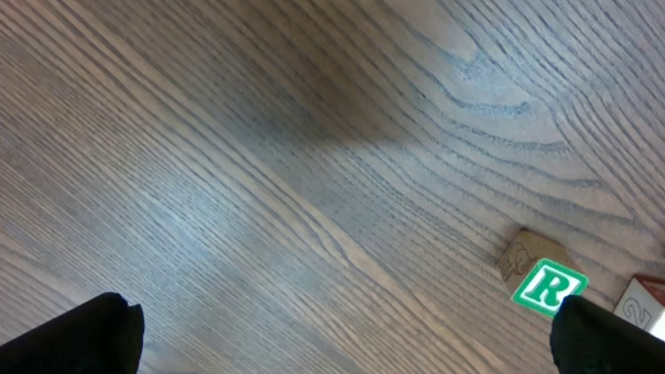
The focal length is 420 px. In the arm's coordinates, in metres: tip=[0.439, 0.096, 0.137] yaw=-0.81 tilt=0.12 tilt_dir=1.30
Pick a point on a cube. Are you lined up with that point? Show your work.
Cube: at (657, 305)
Going straight down, the gripper lands at: (347, 143)
Gap right in the image ≈ 0.172 m
Gap up in the image ≈ -0.078 m
Image right, in the arm's axes = (cos(yaw), sin(yaw)) = (cos(-0.81), sin(-0.81)) = (0.689, -0.724)
Image up, in the arm's axes = (-sin(yaw), cos(yaw)) = (0.724, 0.689)
Move = gap right × image right + gap up × image up = 0.172 × (0.689, -0.724) + (-0.078) × (0.724, 0.689) = (0.062, -0.178) m
Target = tip + move = (0.439, 0.096) + (0.062, -0.178) = (0.501, -0.082) m
Distance to move = √(0.062² + (-0.178)²) = 0.188 m
Lined up (within 0.02 m)? 0.188 ≥ 0.02, so no
